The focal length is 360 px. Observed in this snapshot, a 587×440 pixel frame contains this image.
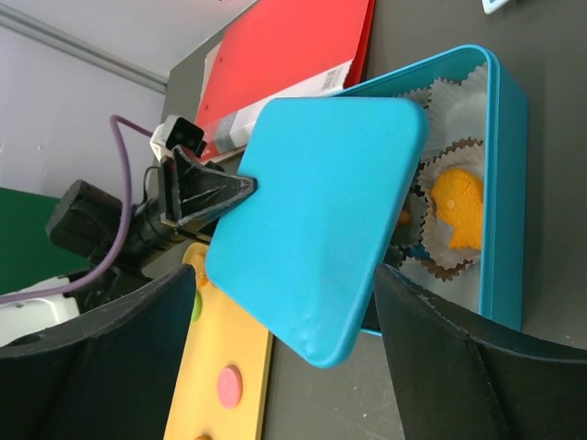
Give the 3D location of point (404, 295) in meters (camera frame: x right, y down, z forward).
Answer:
(0.035, 0.022, 0.111)

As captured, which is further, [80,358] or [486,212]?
[486,212]

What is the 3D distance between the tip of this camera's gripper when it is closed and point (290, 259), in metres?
0.12

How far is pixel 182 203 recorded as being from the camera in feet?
1.15

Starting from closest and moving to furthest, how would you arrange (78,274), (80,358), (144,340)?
(80,358)
(144,340)
(78,274)

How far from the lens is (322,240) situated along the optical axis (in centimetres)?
25.4

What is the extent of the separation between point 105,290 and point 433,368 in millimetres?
376

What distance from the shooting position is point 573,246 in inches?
8.05

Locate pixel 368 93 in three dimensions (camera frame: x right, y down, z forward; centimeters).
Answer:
(5.9, -10.2, 28.4)

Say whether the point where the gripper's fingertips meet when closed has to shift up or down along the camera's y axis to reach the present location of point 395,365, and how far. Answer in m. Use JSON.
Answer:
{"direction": "down", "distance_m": 0.027}

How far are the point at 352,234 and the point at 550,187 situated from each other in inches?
4.88

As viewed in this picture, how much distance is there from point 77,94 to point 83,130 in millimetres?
73

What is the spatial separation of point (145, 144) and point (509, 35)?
763mm

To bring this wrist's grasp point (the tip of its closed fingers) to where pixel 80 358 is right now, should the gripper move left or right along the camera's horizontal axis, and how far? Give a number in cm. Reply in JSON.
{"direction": "left", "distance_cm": 3.6}

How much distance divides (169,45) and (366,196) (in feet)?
2.13

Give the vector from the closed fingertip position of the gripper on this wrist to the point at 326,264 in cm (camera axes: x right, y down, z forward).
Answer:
(2.7, 0.8, 9.6)

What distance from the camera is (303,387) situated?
33.6cm

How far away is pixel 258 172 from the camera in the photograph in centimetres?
32.9

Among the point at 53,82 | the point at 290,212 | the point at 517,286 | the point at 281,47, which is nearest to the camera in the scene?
the point at 517,286

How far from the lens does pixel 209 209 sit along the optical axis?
33.5cm

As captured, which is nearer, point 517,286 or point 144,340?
point 144,340

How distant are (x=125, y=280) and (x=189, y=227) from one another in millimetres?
106

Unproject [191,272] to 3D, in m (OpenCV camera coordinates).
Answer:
(-0.040, 0.020, 0.142)

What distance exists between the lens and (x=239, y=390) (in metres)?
0.40

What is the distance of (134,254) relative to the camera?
40.3cm

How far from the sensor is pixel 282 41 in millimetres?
445

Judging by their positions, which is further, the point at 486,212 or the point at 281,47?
the point at 281,47
